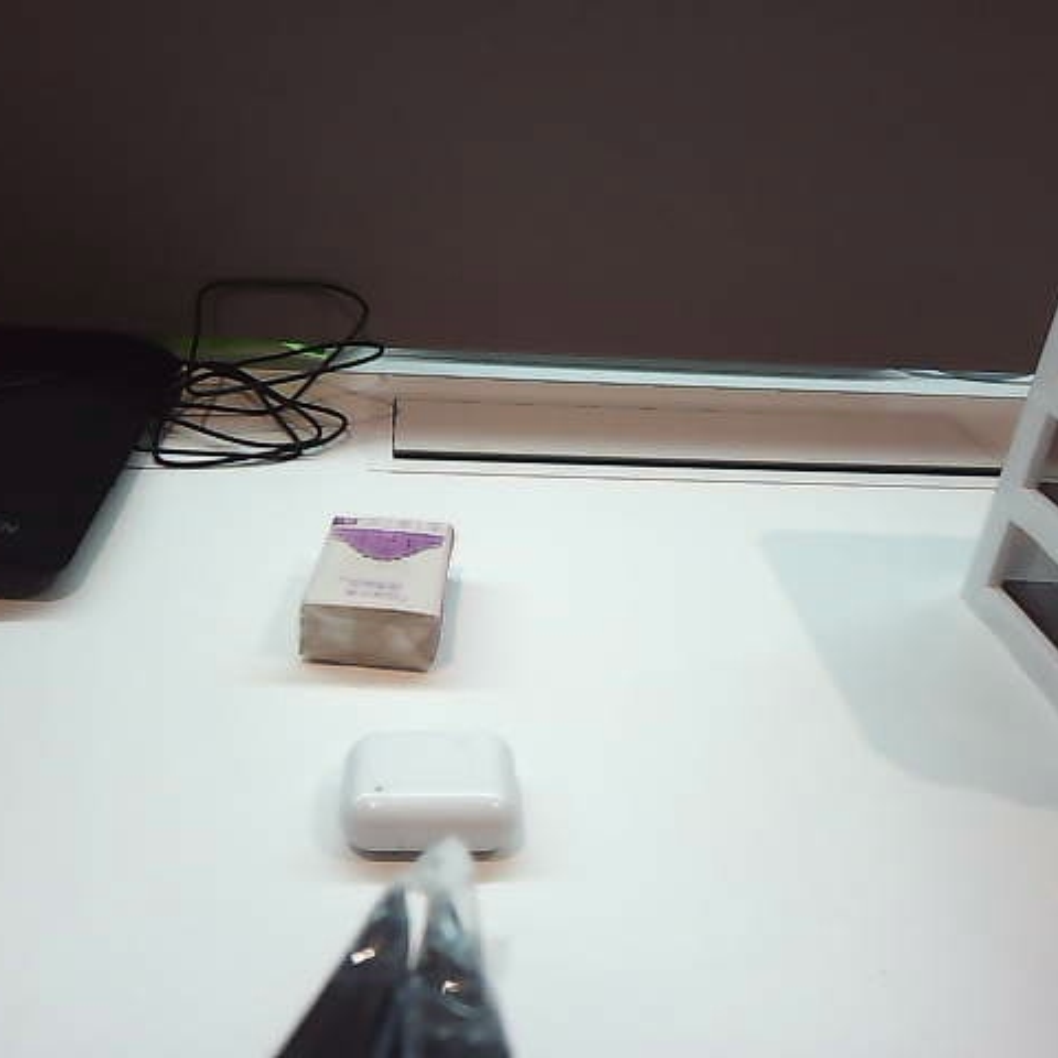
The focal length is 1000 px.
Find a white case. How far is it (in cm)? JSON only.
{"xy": [428, 790], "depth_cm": 31.4}
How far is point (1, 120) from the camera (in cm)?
58.9
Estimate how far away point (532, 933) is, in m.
0.29
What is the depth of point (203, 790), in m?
0.33
